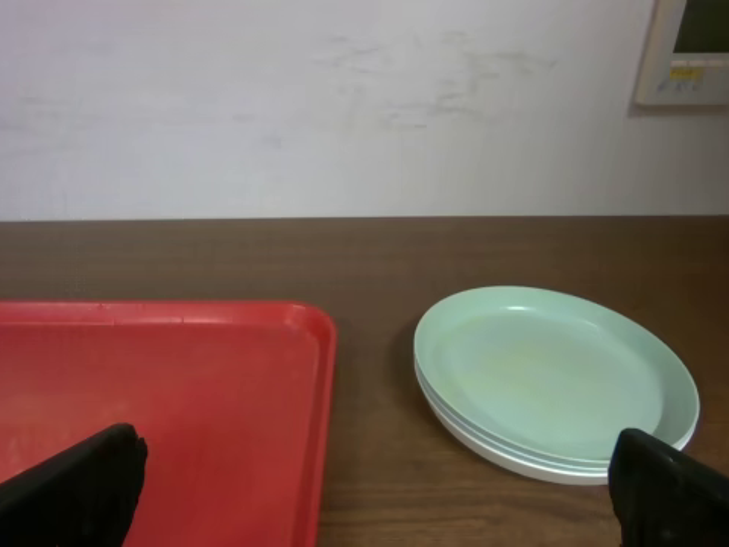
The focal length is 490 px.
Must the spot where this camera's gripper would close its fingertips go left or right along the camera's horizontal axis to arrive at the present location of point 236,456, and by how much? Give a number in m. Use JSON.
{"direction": "left", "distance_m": 0.080}

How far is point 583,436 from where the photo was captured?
30.7 cm

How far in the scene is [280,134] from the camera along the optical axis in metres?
0.571

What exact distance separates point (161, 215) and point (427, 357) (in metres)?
0.423

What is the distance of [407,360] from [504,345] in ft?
0.251

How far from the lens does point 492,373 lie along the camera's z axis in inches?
14.05

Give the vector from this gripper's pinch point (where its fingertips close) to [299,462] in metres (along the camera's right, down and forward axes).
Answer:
(-0.040, 0.079, 0.202)

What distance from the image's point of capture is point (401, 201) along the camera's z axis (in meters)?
0.616

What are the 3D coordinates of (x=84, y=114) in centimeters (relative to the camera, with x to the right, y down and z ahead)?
(-31.6, -17.9, 55.7)

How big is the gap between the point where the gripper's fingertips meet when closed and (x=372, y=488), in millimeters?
208

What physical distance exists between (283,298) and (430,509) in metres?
0.244

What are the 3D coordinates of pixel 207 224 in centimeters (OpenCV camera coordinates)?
(-19.3, -6.1, 60.8)

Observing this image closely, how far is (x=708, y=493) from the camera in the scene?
0.067 m

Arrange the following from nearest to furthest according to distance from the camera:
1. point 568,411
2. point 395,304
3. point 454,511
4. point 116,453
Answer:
point 116,453 → point 454,511 → point 568,411 → point 395,304

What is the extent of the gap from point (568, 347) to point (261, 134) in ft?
1.316

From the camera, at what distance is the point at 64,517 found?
0.242 feet

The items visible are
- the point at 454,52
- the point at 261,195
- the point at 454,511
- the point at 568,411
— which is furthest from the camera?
the point at 261,195

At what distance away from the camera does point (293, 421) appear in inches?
12.80

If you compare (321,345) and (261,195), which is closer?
(321,345)

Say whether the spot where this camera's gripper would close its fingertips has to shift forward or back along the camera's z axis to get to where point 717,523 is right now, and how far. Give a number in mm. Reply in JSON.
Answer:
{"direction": "back", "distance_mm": 30}

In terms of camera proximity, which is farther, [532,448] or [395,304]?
[395,304]

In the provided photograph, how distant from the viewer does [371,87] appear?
546mm

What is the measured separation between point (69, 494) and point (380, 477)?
0.237m

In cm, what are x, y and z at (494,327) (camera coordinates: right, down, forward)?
(10.5, 4.3, 39.6)

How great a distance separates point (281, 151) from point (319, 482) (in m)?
0.412

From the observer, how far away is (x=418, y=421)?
327 mm

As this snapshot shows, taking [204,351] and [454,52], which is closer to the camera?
[204,351]
